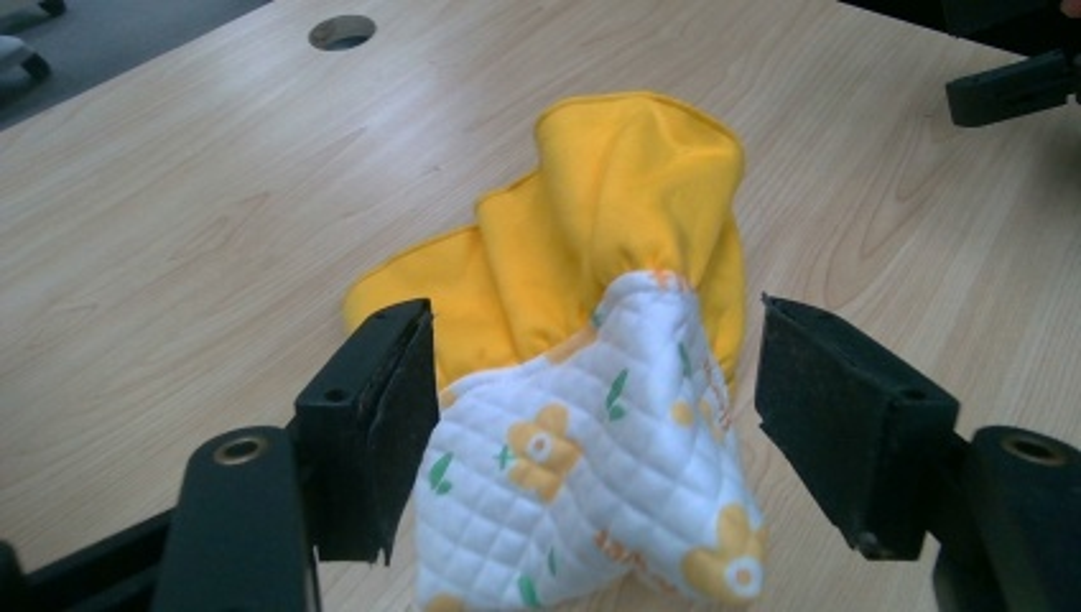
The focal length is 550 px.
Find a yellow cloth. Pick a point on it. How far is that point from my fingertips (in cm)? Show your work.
Where the fingertips would meet: pixel (590, 337), depth: about 11.2 cm
Yellow cloth: pixel (618, 210), depth: about 16.8 cm
Ahead = object depth - fingertip depth = 16.8 - 11.2 = 5.6 cm
Right of the fingertips: about 1.4 cm
Down from the fingertips: about -3.5 cm
Straight-line distance = sqrt(ahead^2 + right^2 + down^2) = sqrt(5.6^2 + 1.4^2 + (-3.5)^2) = 6.8 cm
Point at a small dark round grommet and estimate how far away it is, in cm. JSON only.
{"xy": [342, 31], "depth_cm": 40.4}
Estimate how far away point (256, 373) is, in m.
0.241
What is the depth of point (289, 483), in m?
0.060
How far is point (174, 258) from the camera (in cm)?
28.1
